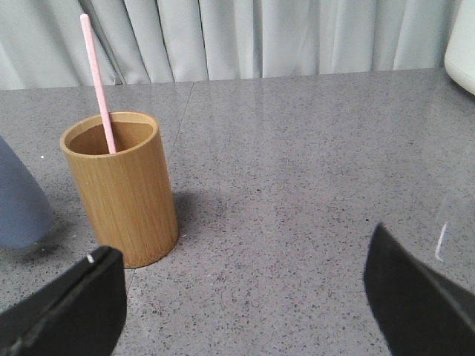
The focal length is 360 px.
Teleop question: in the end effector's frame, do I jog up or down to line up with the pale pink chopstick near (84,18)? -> It's up in the gripper's frame.
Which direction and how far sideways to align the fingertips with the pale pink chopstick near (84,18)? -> Probably 13.7 centimeters to the left.
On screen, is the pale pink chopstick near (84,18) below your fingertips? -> No.
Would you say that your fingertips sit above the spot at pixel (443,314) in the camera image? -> Yes.
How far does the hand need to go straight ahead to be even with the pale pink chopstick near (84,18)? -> Approx. 25.2 centimeters.
